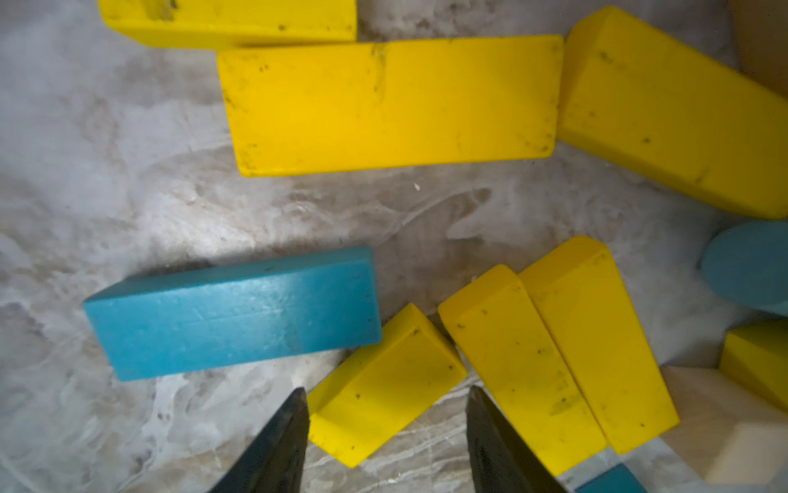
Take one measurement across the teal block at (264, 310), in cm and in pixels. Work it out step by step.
Real span ≈ 8.9 cm
Edges: (96, 334), (376, 295)
Span in pixels = √((376 − 96)² + (334 − 295)²) = 283 px
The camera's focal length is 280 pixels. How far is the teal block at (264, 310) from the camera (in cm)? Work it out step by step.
Distance = focal length × real span / span in pixels = 280 × 8.9 / 283 = 8.8 cm
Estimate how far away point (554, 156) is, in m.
0.097
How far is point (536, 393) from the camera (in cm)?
10.7
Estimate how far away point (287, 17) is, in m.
0.068
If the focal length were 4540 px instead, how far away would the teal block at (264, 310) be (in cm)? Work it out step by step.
Distance = focal length × real span / span in pixels = 4540 × 8.9 / 283 = 142.8 cm
